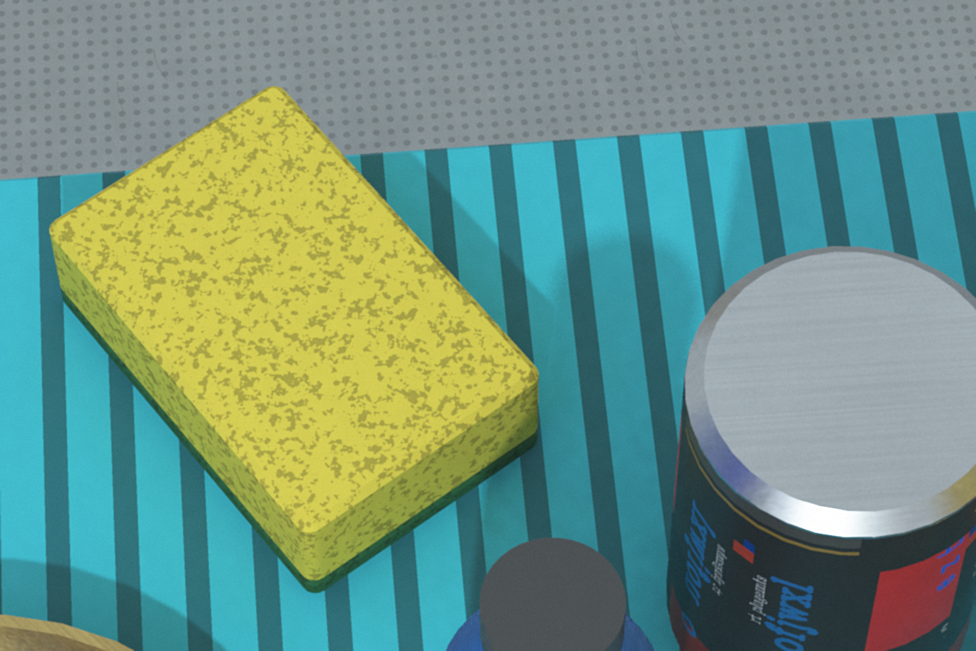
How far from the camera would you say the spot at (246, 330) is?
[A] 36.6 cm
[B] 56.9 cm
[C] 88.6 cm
[C]
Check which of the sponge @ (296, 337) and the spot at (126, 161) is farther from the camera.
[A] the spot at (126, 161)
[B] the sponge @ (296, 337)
[A]
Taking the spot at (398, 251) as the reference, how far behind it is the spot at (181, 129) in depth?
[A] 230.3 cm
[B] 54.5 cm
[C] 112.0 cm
[C]
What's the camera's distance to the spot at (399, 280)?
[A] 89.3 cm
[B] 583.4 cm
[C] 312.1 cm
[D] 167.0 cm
[A]
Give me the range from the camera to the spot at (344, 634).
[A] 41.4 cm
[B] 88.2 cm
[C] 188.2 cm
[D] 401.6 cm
[B]
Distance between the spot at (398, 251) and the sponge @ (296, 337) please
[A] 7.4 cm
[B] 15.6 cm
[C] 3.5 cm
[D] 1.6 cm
[C]
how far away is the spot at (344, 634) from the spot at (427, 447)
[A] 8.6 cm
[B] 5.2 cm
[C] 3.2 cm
[B]
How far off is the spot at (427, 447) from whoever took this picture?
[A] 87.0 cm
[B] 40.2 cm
[A]
